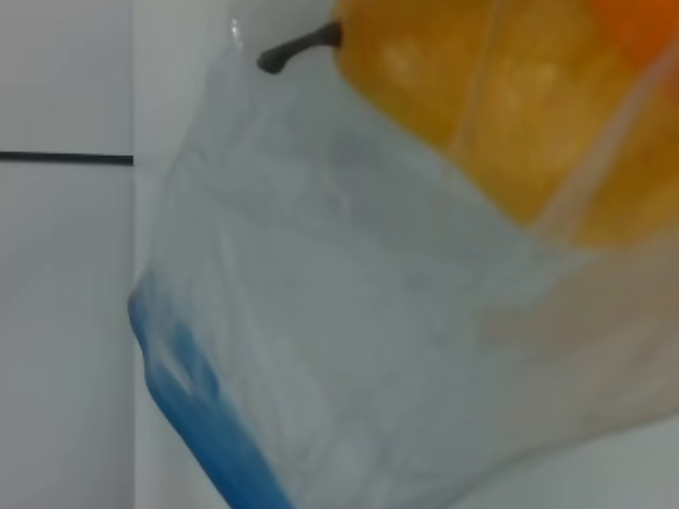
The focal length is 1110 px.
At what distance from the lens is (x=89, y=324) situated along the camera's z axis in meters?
0.752

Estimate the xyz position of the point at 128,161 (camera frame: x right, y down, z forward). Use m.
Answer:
(-0.141, -0.062, 0.748)

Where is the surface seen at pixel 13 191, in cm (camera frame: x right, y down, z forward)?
(-20.9, -4.0, 72.0)

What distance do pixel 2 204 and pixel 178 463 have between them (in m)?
0.213

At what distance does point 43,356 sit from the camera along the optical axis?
2.434 ft

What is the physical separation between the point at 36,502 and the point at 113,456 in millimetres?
60

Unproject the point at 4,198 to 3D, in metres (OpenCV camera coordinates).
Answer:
(-0.214, -0.035, 0.718)

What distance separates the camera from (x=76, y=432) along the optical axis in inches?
29.92

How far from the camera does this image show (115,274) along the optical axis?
0.756m

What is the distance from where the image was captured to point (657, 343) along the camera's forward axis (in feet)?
0.848

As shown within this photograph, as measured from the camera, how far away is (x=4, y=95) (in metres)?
0.709

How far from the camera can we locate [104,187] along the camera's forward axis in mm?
745

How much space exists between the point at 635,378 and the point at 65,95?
1.758 ft

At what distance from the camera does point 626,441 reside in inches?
11.21

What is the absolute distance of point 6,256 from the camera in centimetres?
72.3

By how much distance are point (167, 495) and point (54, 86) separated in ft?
0.885
